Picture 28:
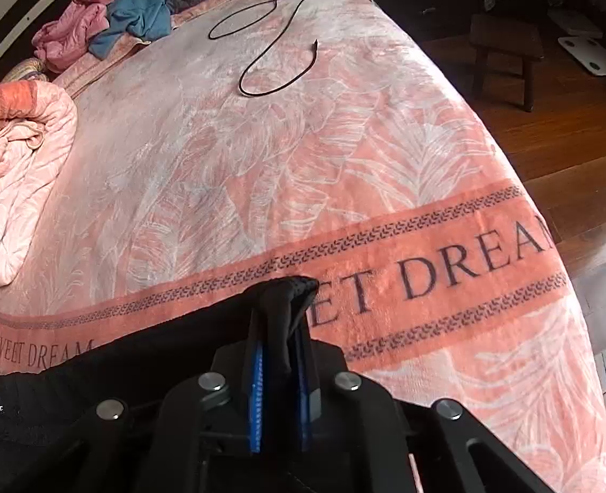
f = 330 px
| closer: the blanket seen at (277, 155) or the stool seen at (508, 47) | the blanket |
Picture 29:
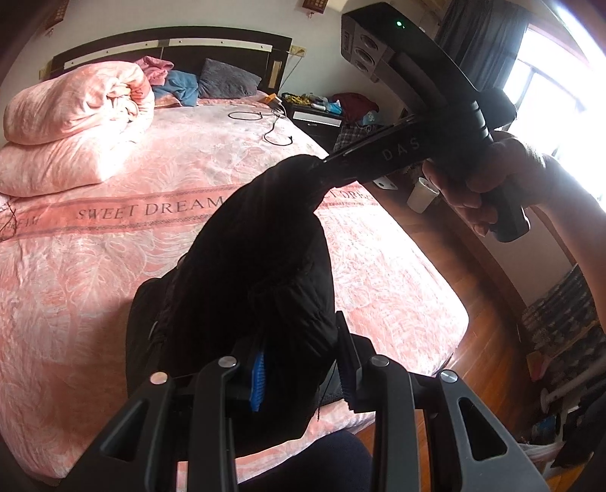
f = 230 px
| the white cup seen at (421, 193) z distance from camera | 73.0 inches |
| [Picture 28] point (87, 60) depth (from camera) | 35.3 inches |
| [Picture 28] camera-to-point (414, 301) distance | 11.2 inches |
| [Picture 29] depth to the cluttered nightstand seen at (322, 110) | 65.3 inches |
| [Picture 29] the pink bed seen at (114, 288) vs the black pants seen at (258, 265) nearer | the black pants |
